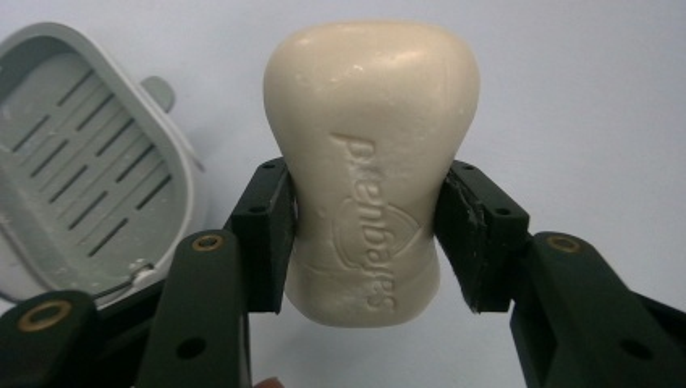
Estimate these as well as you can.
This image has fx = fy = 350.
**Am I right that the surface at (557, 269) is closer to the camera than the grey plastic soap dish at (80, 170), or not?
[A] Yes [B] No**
[A] Yes

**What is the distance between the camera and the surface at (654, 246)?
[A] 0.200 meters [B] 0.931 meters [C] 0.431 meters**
[A] 0.200 meters

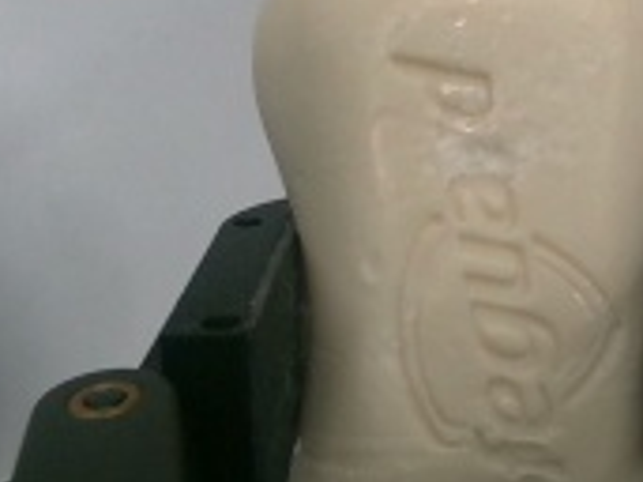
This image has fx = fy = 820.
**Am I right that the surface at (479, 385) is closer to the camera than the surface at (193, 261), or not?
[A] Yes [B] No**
[A] Yes

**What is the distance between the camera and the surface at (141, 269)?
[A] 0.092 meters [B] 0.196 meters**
[B] 0.196 meters

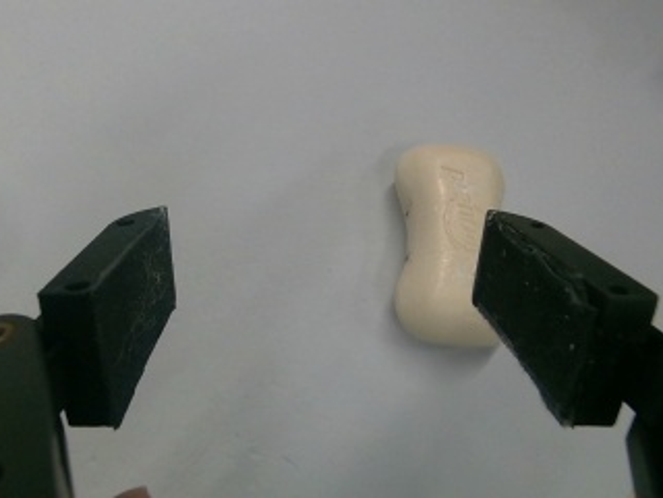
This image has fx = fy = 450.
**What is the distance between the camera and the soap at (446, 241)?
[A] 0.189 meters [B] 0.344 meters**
[A] 0.189 meters

